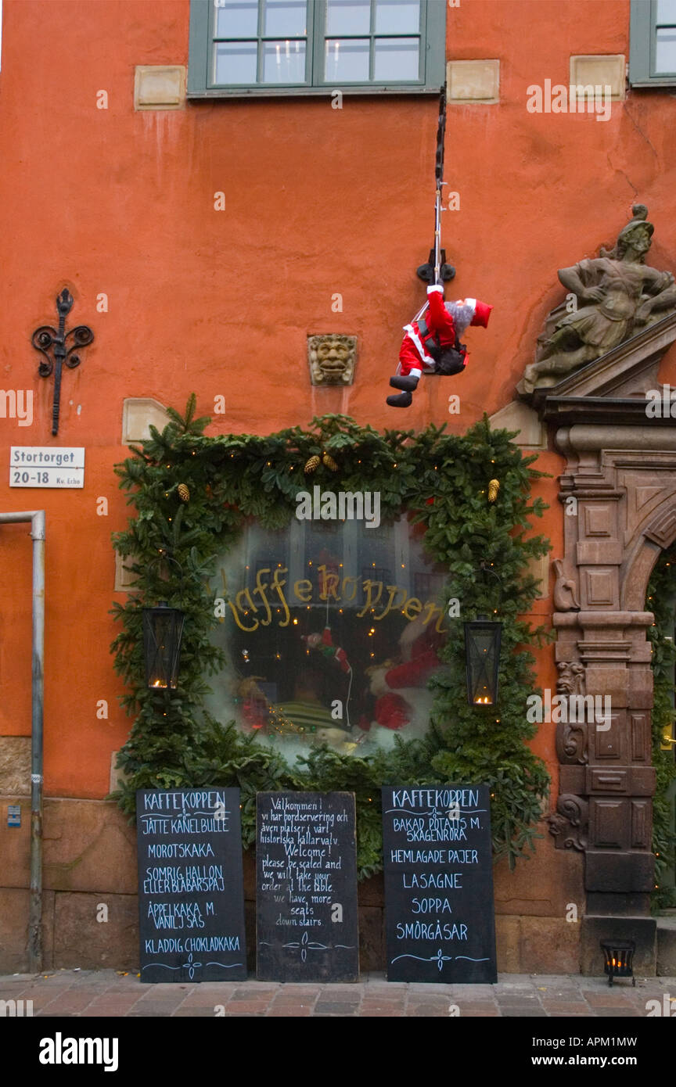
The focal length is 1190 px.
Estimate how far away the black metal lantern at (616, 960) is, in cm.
691.8
